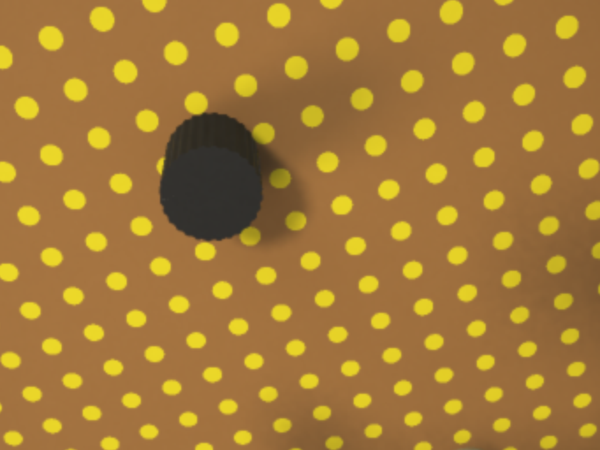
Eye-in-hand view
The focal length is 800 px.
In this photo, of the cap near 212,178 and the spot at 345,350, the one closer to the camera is the cap near 212,178.
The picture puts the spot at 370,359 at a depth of 24.5 centimeters.
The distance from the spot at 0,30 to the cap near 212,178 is 6.3 centimeters.
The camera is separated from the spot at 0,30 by 19.4 centimeters.
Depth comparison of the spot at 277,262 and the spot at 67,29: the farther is the spot at 277,262.
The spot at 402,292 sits 23.6 centimeters from the camera.
